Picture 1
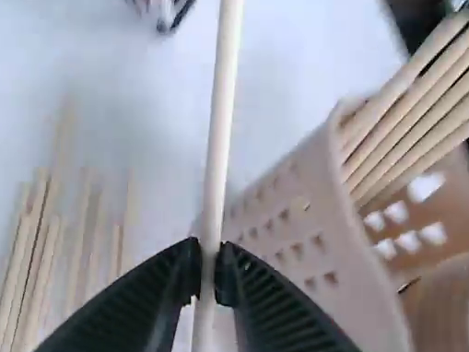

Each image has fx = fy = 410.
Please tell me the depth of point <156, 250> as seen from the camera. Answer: 26.4 cm
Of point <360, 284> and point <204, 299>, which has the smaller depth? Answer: Point <204, 299>
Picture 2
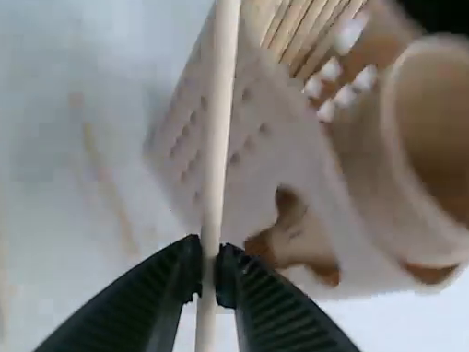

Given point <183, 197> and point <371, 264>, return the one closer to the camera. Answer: Point <371, 264>
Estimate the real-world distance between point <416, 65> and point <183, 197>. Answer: 15.5 cm
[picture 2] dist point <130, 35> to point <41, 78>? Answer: 6.8 cm
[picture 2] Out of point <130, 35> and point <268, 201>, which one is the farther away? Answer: Point <130, 35>
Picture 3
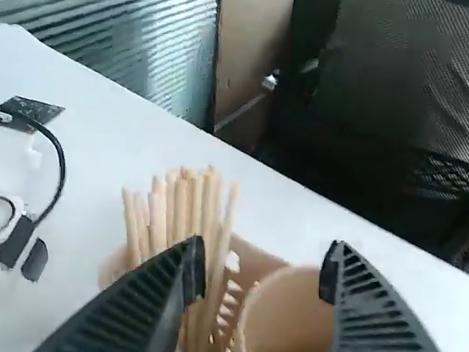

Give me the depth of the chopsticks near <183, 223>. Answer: 20.7 cm
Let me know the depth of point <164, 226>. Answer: 20.5 cm
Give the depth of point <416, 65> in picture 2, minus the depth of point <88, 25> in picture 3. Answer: -69.9 cm
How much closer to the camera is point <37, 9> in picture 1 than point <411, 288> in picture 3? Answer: 12.8 cm
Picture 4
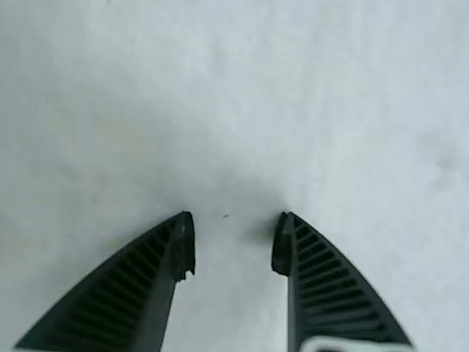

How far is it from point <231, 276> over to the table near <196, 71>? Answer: 6.3 cm
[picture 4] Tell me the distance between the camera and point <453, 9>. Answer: 11.8 cm
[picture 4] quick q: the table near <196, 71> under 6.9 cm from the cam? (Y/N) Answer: N
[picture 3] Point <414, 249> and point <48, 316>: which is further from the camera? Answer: Point <414, 249>
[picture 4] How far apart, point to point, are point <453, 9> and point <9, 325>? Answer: 15.9 cm
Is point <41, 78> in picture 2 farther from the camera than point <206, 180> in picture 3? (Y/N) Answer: Y
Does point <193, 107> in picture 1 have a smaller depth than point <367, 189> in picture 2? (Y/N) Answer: N
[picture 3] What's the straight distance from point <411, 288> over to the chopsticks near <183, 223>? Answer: 28.5 cm
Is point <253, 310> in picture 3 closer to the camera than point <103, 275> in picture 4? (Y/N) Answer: N
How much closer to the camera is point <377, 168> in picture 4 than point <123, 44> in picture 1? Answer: 16.3 cm
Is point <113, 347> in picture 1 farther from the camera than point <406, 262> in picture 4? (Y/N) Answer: N
